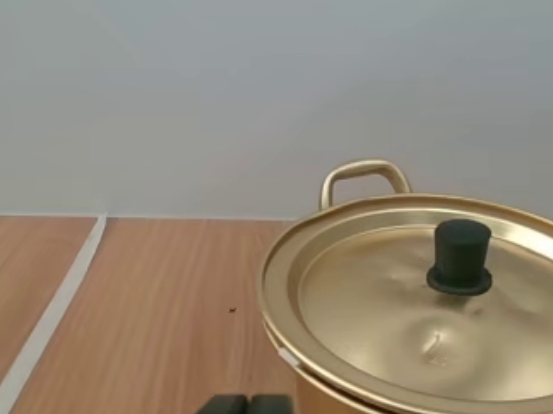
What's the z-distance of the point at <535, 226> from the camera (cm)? The point at <535, 226> is at a depth of 33.2 cm.
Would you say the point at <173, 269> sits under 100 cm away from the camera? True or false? True
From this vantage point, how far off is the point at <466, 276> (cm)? From where the picture was taken, the point at <466, 276> is about 26.9 cm away.
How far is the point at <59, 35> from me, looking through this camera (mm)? The depth of the point at <59, 35> is 449 mm.
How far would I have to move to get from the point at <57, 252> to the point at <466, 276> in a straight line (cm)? The point at <57, 252> and the point at <466, 276> sit about 29.4 cm from each other.
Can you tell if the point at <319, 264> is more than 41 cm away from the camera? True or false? False
